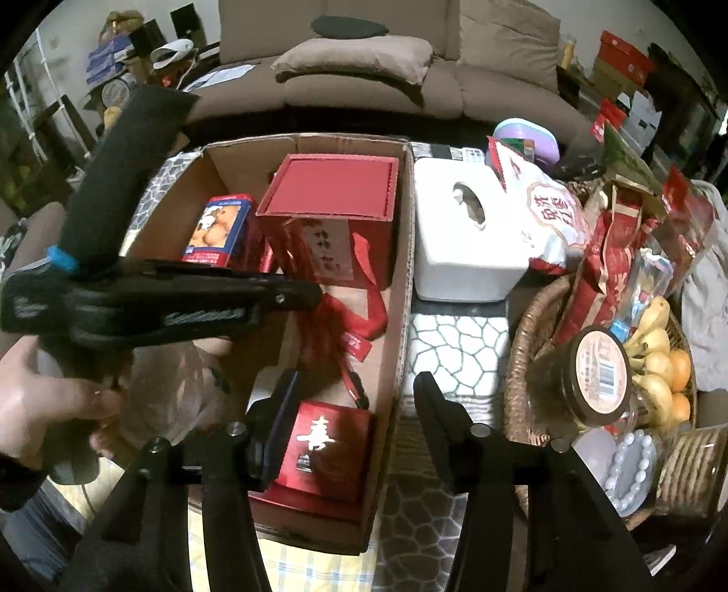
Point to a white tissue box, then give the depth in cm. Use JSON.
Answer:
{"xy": [460, 246], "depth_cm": 25.4}

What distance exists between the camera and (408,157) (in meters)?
0.235

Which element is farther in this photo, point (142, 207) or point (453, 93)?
point (453, 93)

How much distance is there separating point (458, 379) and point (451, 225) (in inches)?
6.44

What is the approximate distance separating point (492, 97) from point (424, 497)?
1125 mm

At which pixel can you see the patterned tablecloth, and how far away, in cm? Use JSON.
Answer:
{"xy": [455, 345], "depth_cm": 30.1}

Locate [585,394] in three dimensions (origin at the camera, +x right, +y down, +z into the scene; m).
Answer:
(0.192, 0.078, 0.168)

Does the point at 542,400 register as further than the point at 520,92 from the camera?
No

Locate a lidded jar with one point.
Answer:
(600, 373)

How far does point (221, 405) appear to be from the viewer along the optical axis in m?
0.224

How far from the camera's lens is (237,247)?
28.0cm

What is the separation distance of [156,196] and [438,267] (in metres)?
0.559

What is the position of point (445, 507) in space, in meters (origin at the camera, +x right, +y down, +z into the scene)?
(0.088, 0.207, 0.216)

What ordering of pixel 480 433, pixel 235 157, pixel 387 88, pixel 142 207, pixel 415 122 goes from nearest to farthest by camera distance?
pixel 480 433
pixel 235 157
pixel 142 207
pixel 387 88
pixel 415 122

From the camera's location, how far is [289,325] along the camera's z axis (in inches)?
11.31

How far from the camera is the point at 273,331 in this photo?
12.01 inches

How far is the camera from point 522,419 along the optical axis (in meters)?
0.191

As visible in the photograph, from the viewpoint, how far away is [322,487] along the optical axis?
177 mm

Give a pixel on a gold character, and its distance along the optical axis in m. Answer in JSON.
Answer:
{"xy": [316, 436], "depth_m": 0.197}

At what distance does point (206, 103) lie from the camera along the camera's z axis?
2.519ft

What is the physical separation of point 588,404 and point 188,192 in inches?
17.92
